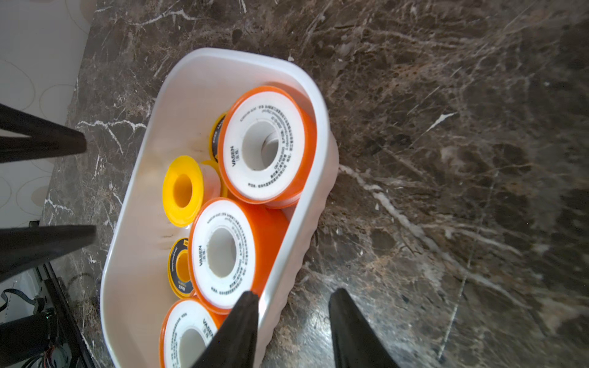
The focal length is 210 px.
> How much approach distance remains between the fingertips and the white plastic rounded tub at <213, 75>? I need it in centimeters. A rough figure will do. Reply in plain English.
Counting only the direction the gripper points, the white plastic rounded tub at <213, 75> is ahead of the jaw tips by 12 cm.
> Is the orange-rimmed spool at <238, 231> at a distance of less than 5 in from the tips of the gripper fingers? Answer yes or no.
yes
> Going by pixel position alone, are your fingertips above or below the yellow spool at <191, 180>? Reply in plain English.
In the image, the fingertips are below the yellow spool at <191, 180>.
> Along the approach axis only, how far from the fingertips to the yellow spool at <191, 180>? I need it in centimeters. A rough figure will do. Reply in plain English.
Counting only the direction the gripper points, the yellow spool at <191, 180> is ahead of the jaw tips by 9 cm.
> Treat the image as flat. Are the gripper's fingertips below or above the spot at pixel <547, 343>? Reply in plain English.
The gripper's fingertips appear above the spot at pixel <547, 343> in the image.
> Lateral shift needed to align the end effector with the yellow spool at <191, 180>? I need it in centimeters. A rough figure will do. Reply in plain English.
The TCP must translate sideways to align with the yellow spool at <191, 180>, by 9 cm to the left.
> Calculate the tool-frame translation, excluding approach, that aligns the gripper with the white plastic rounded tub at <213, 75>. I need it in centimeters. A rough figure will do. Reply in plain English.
The in-plane displacement from the gripper axis to the white plastic rounded tub at <213, 75> amounts to 7 cm to the left and 9 cm up.
